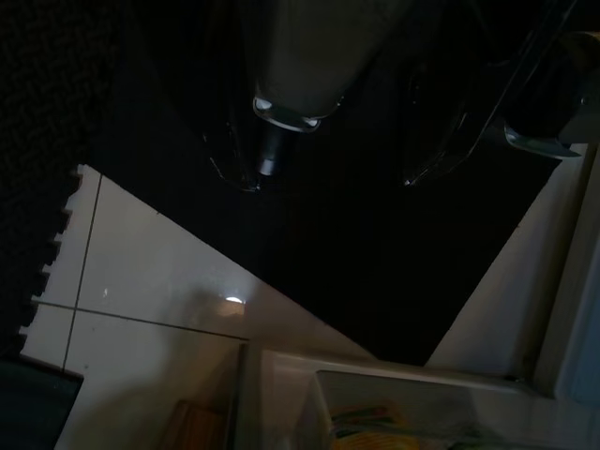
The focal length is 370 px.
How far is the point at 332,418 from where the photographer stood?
285mm

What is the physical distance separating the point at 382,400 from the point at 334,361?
0.916ft

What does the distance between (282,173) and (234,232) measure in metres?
0.12

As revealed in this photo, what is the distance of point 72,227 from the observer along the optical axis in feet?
1.90

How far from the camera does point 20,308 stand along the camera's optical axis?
0.56m

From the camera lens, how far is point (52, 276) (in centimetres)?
57.9

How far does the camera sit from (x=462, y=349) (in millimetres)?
676

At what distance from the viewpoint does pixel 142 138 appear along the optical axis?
1.908 feet

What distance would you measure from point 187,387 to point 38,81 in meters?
0.50

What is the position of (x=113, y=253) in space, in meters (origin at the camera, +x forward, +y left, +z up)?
(0.591, 0.298, -0.037)

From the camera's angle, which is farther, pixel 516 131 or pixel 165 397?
pixel 165 397

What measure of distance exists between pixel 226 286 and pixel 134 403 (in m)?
0.24

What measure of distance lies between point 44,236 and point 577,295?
33.94 inches

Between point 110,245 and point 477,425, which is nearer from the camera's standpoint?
point 477,425

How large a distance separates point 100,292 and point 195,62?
24.35 inches

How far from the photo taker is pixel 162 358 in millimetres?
608

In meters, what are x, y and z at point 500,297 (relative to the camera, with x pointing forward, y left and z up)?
(0.677, -0.367, -0.123)

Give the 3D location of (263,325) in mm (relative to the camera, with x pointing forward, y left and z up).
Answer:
(630, 62, -161)

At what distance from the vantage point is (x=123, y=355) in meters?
0.60

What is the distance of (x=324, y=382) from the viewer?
32.3 centimetres

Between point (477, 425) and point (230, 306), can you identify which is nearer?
point (477, 425)
